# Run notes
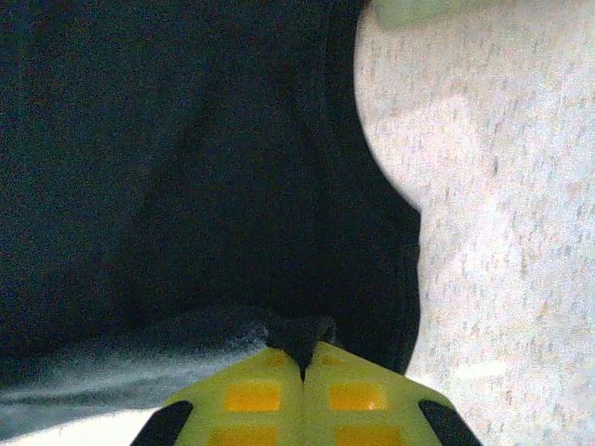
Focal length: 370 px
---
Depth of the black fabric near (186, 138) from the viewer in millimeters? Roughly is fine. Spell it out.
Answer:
two hundred sixty-eight millimetres
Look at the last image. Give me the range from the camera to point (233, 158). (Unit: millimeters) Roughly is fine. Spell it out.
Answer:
two hundred sixty-two millimetres
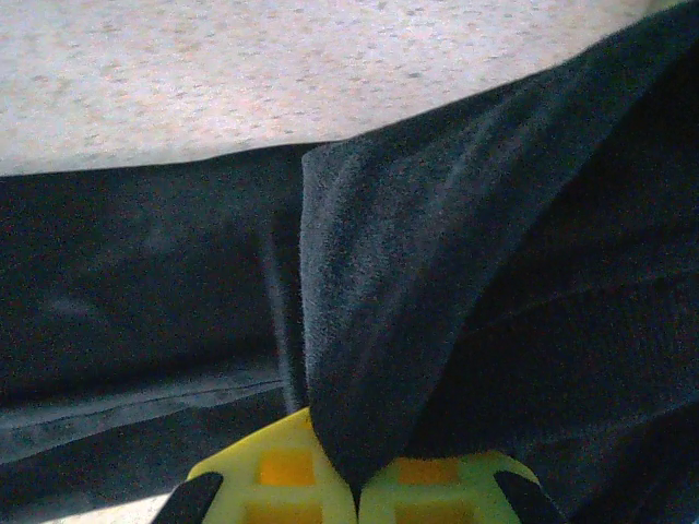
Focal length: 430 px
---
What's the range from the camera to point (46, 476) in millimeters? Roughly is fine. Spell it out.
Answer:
two hundred thirty-four millimetres
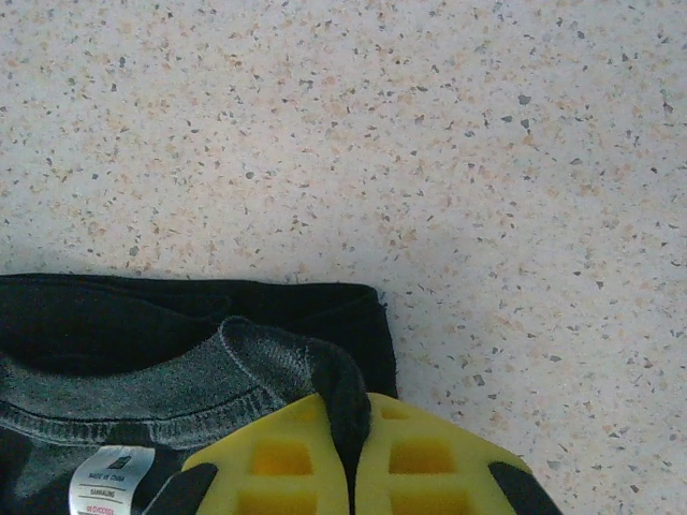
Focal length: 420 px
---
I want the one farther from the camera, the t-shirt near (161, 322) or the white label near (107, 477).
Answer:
the t-shirt
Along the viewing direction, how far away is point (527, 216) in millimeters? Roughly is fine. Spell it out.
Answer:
one hundred fifty-four millimetres
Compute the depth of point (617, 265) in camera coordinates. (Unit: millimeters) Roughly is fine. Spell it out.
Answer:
one hundred forty-eight millimetres
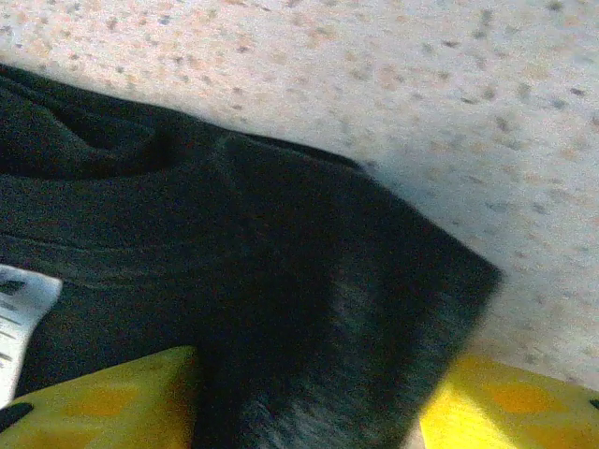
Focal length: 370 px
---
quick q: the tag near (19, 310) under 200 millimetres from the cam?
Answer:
yes
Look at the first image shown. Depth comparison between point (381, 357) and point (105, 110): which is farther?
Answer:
point (105, 110)
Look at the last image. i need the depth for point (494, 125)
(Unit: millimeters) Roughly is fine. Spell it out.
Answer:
seventy-nine millimetres
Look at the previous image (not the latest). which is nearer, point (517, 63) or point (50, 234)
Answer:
point (517, 63)
